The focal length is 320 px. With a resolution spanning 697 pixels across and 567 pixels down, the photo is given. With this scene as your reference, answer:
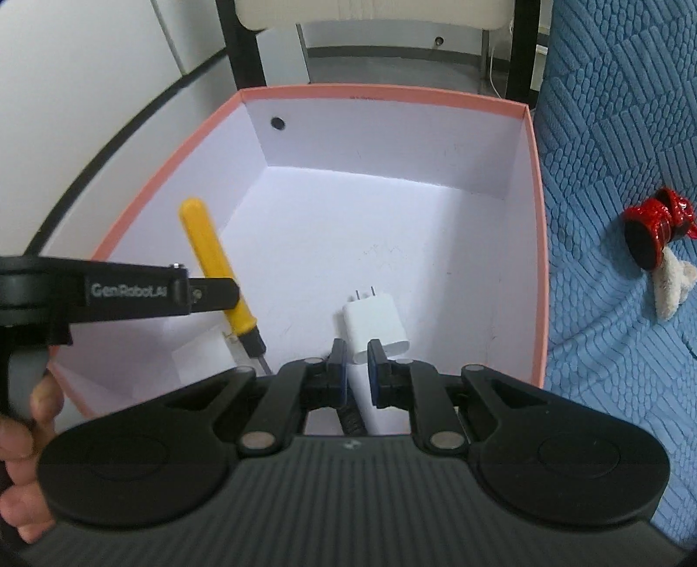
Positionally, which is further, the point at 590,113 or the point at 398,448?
the point at 590,113

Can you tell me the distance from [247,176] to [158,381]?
0.868ft

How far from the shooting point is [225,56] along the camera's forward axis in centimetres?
44.4

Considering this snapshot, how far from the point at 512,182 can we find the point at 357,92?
17.9 cm

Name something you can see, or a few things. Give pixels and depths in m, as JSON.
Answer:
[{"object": "white charger", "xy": [377, 325], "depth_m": 0.242}, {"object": "blue blanket", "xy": [610, 131], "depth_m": 0.217}]

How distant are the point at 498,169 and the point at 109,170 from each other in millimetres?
481

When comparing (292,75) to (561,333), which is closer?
(561,333)

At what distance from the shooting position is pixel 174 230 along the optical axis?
291 mm

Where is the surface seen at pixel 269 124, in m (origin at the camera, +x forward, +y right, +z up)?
(0.356, -0.099, 0.175)

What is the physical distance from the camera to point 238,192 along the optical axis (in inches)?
14.76

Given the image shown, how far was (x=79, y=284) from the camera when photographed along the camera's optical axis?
83 mm

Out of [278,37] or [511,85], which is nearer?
[511,85]

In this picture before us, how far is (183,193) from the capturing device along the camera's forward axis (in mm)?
290

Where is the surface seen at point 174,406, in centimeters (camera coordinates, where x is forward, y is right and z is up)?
(6.5, -4.3, -3.3)

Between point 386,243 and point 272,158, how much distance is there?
202mm

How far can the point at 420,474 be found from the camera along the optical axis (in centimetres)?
4.7

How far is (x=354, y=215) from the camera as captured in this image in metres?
0.346

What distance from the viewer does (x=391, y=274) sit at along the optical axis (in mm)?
300
